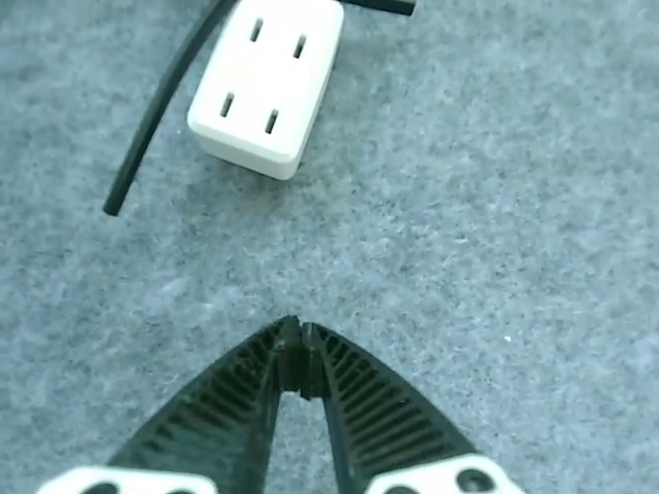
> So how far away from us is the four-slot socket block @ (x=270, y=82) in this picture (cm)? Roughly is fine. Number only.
12
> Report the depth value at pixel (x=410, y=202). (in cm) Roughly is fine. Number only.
14
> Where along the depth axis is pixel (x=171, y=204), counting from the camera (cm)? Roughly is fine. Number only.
14
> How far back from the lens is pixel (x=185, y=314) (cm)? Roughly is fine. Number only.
14
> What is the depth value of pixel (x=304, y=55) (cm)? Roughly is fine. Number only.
13
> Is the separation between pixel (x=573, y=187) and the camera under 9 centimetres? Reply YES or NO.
NO
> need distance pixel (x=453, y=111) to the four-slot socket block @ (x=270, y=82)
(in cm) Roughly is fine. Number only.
6
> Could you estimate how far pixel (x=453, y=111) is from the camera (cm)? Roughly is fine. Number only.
14
